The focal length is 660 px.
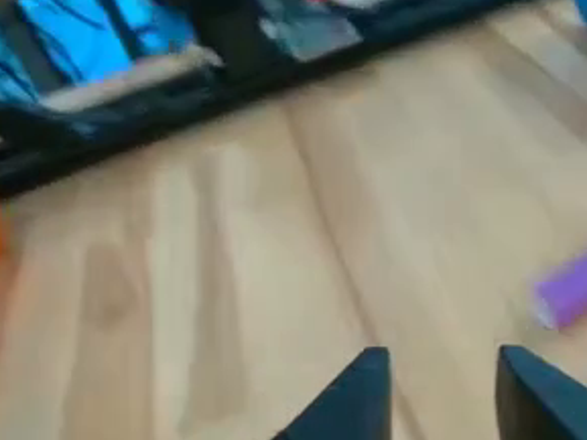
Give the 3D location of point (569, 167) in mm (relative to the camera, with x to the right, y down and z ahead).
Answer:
(142, -28, 327)

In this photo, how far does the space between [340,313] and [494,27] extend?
11.44 inches

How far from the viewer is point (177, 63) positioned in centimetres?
59.8

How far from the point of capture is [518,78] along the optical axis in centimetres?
41.5

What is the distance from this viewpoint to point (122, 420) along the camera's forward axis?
296mm

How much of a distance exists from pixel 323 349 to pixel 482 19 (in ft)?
1.075

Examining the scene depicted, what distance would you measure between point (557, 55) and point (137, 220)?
29.0 cm

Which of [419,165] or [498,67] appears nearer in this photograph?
[419,165]

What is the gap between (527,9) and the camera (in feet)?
1.614

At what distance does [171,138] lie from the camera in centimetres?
51.5

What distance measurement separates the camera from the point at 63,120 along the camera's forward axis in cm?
50.2

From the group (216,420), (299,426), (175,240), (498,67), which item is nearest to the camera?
(299,426)

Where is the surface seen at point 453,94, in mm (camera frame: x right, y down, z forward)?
(105, -82, 427)

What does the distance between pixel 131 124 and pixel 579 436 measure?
1.546 feet

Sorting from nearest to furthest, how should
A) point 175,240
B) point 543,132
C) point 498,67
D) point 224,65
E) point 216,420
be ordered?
1. point 216,420
2. point 543,132
3. point 175,240
4. point 498,67
5. point 224,65

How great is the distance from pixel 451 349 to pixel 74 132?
345 millimetres

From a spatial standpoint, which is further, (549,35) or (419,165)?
(549,35)

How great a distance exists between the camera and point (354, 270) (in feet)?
1.055

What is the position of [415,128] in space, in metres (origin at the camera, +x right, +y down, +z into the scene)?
(0.076, -0.056, 0.408)

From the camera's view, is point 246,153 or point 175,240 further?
point 246,153

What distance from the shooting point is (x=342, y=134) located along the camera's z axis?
1.417 feet

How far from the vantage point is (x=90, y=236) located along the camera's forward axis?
1.432 feet

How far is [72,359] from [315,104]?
0.789ft
